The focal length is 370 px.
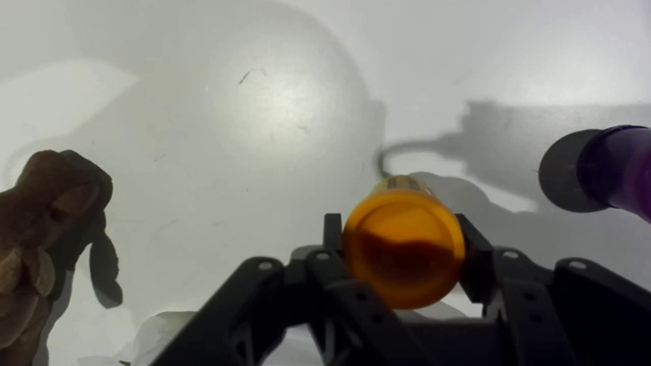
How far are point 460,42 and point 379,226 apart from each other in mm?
126

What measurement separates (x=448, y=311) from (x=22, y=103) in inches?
13.17

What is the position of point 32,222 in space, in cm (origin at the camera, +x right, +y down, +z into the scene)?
(-18.4, 2.3, 23.4)

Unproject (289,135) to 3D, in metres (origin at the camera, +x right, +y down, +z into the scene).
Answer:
(-0.024, -0.032, 0.240)

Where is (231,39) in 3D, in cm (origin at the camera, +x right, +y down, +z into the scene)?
(-6.1, -9.3, 23.6)

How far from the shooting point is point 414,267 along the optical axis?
0.505 ft

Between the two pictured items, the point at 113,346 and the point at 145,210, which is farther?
the point at 113,346

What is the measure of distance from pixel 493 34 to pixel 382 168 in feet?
0.318

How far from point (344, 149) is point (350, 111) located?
0.078 feet

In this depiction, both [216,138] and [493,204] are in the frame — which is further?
[216,138]

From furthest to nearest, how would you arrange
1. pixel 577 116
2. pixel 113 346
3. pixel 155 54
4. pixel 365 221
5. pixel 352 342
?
pixel 113 346, pixel 155 54, pixel 577 116, pixel 365 221, pixel 352 342

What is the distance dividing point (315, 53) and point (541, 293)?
0.182 metres

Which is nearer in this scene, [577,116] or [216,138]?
[577,116]

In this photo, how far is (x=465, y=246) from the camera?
0.145m

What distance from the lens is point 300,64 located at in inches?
9.11

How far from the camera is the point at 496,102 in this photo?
0.215 metres

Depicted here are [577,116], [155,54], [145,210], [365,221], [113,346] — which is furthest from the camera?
[113,346]

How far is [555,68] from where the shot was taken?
0.675 ft

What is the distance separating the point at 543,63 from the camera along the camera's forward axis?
8.13 inches

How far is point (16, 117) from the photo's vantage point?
27.6cm

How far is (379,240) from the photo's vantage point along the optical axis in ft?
0.511

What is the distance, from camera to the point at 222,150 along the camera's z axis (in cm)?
25.0

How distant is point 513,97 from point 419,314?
14.5 centimetres
